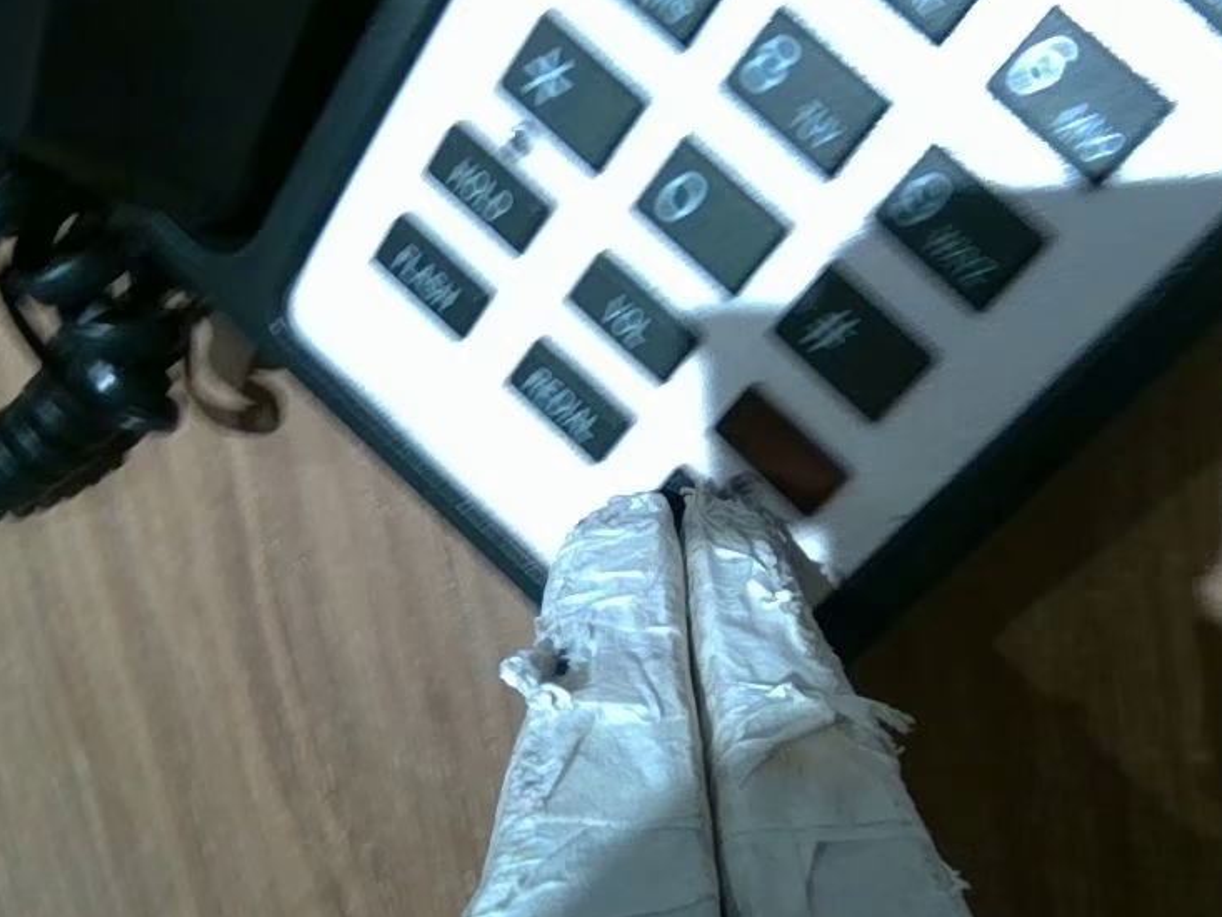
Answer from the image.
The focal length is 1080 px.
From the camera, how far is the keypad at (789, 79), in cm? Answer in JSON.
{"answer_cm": 10.5}
